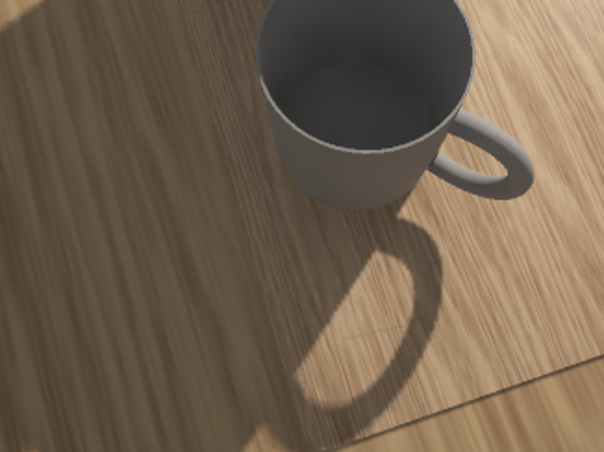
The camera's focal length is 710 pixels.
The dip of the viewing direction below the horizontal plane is 77°.
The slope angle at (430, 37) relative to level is 89°.
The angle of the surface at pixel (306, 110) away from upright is 90°.
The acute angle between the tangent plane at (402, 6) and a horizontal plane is 89°.
